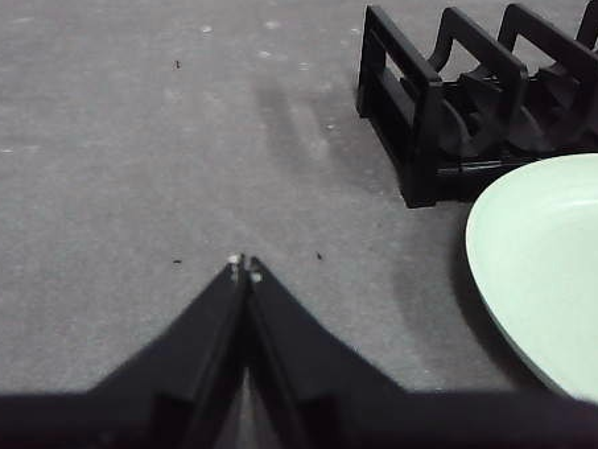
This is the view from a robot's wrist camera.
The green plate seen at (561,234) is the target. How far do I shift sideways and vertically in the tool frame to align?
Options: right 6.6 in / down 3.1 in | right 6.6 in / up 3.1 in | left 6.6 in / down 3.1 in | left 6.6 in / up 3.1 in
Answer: right 6.6 in / down 3.1 in
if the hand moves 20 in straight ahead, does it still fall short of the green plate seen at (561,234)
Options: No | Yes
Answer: No
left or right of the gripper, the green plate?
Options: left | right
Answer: right
